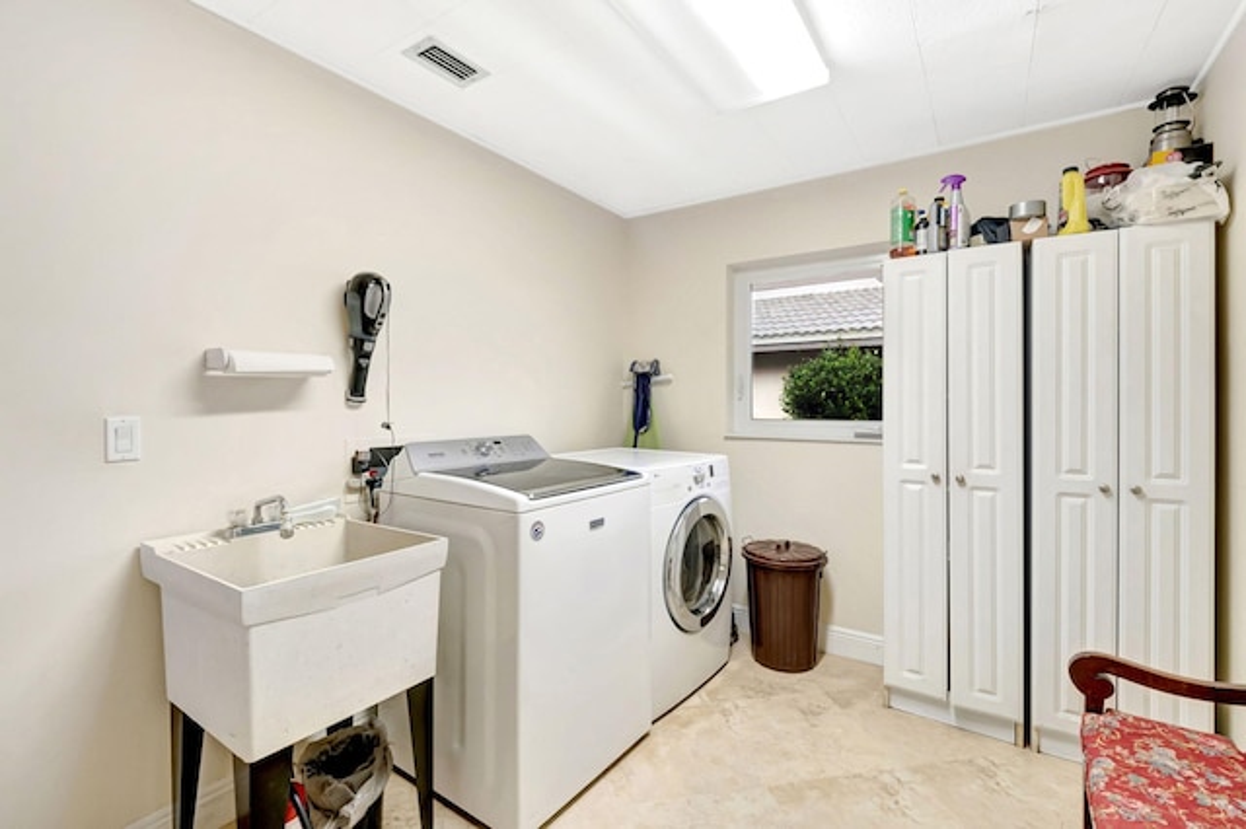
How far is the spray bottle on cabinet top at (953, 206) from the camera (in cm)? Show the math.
Opposite edges: (952, 173), (958, 249)
True size ≈ 28.1 cm
Size in the image = √((958 − 952)² + (249 − 173)²) = 76 px
Focal length ≈ 560 px
Distance from the camera = focal length × true size ÷ size in the image = 560 × 28.1 ÷ 76 = 207.1 cm
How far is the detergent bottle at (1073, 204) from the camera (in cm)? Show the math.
Opposite edges: (1067, 166), (1076, 234)
True size ≈ 22.9 cm
Size in the image = √((1076 − 1067)² + (234 − 166)²) = 69 px
Distance from the camera = focal length × true size ÷ size in the image = 560 × 22.9 ÷ 69 = 185.9 cm
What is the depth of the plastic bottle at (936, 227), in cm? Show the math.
Opposite edges: (940, 195), (937, 251)
True size ≈ 21.2 cm
Size in the image = √((940 − 937)² + (251 − 195)²) = 56 px
Distance from the camera = focal length × true size ÷ size in the image = 560 × 21.2 ÷ 56 = 212.0 cm
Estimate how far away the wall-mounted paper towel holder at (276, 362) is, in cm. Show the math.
Opposite edges: (202, 360), (335, 368)
True size ≈ 37.7 cm
Size in the image = √((335 − 202)² + (368 − 360)²) = 133 px
Distance from the camera = focal length × true size ÷ size in the image = 560 × 37.7 ÷ 133 = 158.7 cm
